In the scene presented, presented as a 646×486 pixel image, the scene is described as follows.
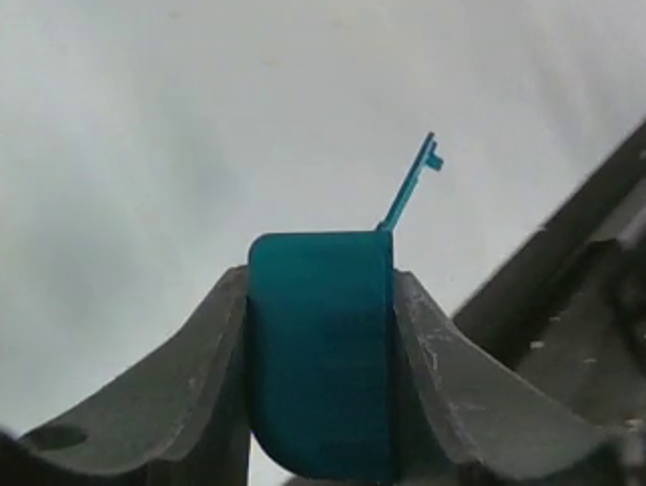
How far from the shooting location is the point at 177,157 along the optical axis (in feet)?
0.878

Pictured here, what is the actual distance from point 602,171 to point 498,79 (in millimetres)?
101

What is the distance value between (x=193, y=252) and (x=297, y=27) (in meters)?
0.102

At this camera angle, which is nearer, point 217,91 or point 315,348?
point 315,348

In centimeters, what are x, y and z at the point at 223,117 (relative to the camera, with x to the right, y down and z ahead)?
(-3.6, -4.5, 28.0)

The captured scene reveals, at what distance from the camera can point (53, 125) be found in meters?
0.240

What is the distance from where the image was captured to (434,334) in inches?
4.26

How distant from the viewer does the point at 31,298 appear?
23.3cm

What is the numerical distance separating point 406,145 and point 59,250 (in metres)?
0.160

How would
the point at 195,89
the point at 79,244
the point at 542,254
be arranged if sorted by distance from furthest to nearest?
the point at 542,254 → the point at 195,89 → the point at 79,244

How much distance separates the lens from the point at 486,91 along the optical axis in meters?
0.379

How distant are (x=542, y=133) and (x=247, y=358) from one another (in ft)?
1.042

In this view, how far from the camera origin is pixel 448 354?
102 mm

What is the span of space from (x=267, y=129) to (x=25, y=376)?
0.121 m

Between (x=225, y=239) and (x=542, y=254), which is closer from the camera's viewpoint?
(x=225, y=239)

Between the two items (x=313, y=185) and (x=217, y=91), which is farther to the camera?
(x=313, y=185)

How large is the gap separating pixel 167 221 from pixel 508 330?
0.186m

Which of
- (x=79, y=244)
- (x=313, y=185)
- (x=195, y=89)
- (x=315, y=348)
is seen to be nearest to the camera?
(x=315, y=348)

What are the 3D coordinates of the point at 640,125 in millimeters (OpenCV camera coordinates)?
(196, -72, 475)

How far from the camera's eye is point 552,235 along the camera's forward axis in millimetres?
405

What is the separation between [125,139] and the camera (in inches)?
10.06

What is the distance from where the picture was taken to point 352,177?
1.042 feet

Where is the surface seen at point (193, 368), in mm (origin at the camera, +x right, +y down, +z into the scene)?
(-16, 15, 100)
